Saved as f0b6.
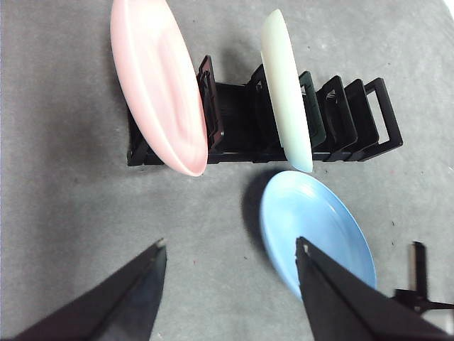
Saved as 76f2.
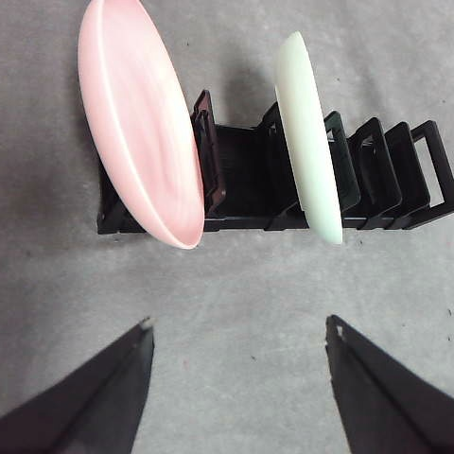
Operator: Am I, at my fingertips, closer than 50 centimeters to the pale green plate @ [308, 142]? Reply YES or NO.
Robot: YES
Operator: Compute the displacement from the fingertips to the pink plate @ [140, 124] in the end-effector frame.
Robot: Left 8.3 centimeters, then up 2.7 centimeters, then forward 25.2 centimeters
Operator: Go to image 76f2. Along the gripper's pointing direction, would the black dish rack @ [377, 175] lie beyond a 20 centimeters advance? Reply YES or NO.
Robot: YES
